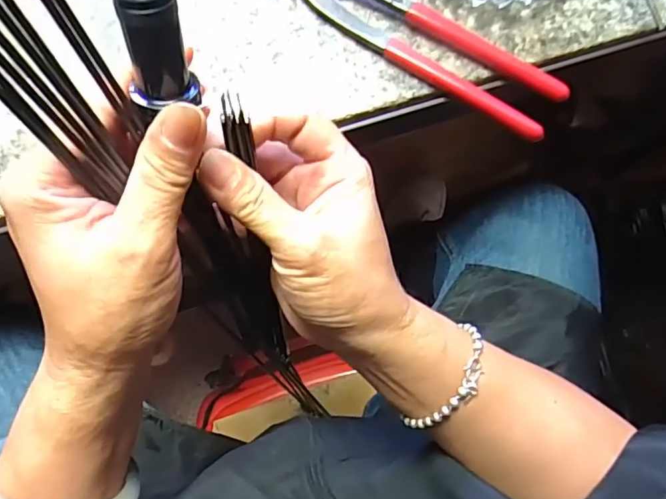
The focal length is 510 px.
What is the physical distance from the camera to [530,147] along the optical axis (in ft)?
3.31

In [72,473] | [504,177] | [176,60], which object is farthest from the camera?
[504,177]

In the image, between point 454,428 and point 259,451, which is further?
point 259,451

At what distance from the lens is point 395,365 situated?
0.788 ft

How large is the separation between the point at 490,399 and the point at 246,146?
163mm

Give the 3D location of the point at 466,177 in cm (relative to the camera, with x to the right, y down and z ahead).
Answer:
(28.1, -15.2, 108.1)

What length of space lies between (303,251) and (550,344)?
305 millimetres

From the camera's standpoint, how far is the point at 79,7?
12.59 inches

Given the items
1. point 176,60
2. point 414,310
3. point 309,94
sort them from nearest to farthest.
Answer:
point 176,60 < point 414,310 < point 309,94

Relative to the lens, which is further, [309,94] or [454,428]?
[309,94]

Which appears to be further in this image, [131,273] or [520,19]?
[520,19]

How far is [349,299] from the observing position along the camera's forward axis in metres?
0.21

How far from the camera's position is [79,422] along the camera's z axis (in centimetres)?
19.3

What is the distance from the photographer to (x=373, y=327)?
0.23m

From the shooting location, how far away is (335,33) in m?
0.32

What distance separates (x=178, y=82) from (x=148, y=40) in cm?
1.7

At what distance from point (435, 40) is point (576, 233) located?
0.23 meters

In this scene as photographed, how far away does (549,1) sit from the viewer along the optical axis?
327 millimetres

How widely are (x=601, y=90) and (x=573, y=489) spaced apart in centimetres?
100.5

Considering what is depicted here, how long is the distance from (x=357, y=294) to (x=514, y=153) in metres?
0.91

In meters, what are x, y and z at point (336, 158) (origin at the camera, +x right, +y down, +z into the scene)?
(0.001, -0.040, 0.224)

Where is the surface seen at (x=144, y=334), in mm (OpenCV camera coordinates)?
(-69, 31, 184)

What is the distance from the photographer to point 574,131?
97.9 cm
